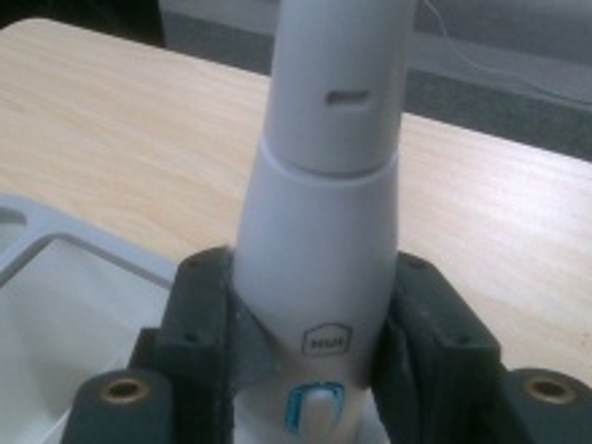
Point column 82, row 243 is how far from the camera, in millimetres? 165
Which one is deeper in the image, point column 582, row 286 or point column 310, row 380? point column 582, row 286
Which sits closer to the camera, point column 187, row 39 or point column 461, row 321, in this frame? point column 461, row 321
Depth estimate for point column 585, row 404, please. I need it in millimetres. 68
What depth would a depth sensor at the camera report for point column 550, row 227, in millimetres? 314
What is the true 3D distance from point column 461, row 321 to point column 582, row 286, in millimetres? 236
